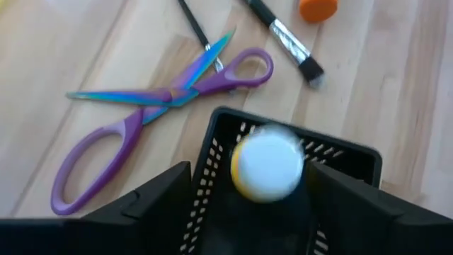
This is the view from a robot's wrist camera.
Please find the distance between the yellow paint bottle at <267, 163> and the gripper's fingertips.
~1.9 centimetres
